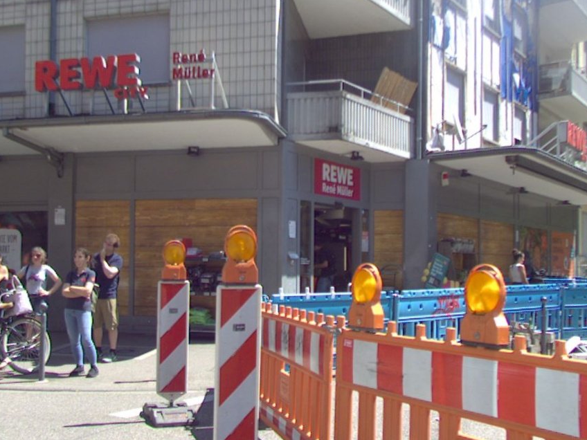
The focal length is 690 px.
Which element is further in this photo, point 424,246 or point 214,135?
point 424,246

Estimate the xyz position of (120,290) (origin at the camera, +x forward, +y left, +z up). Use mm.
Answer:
(9473, 2436, -956)

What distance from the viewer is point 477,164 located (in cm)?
1498

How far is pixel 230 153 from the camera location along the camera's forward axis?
12.4 m

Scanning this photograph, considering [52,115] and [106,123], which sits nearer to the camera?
[106,123]

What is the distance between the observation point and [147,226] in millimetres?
12531

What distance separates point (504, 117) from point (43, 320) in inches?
547

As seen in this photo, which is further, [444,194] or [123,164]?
[444,194]

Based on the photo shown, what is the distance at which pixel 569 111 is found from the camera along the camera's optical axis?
75.3 feet

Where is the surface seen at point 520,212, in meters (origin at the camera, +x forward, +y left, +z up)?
(19.06, -5.93, 0.19)

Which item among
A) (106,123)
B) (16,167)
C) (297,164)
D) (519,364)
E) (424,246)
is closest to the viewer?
(519,364)

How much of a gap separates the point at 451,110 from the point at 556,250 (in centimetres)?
852

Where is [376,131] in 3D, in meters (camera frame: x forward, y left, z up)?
(12.92, -1.49, 1.56)

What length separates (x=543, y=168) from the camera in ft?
47.7

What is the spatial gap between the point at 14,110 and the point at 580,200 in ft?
56.4

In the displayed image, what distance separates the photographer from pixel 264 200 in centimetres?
1216

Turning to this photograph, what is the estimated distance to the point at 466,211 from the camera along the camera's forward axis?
15805 mm

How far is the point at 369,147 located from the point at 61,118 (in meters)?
5.49

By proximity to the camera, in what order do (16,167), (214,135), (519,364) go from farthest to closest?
(16,167) > (214,135) > (519,364)

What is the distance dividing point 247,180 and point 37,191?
4162mm

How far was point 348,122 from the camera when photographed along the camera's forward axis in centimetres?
1230

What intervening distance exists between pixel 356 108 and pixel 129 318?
5.49 m

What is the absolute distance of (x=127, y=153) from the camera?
12.7m
